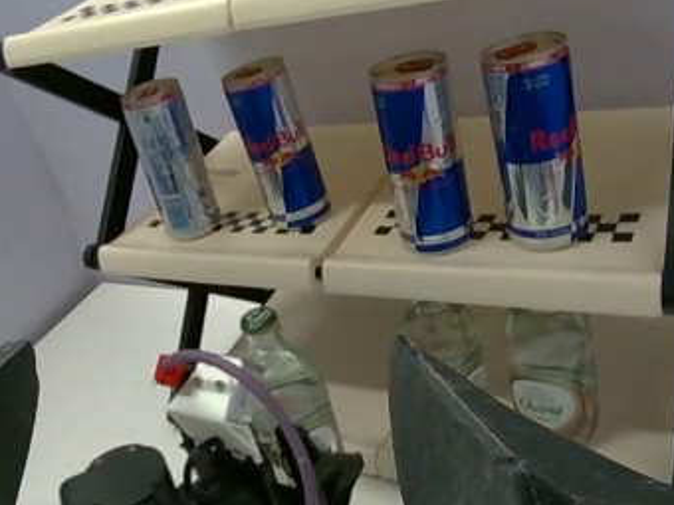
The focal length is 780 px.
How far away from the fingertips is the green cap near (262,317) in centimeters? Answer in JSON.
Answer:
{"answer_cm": 40.3}
